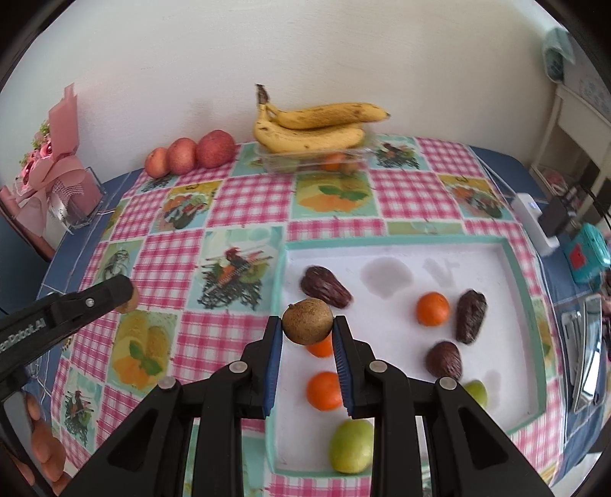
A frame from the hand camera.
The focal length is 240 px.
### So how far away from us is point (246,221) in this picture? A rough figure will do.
12 inches

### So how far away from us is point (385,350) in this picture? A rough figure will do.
8 inches

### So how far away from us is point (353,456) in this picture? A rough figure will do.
5 inches

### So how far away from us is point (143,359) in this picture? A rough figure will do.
9 inches

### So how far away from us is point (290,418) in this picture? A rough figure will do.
7 inches

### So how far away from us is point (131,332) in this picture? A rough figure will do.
10 inches

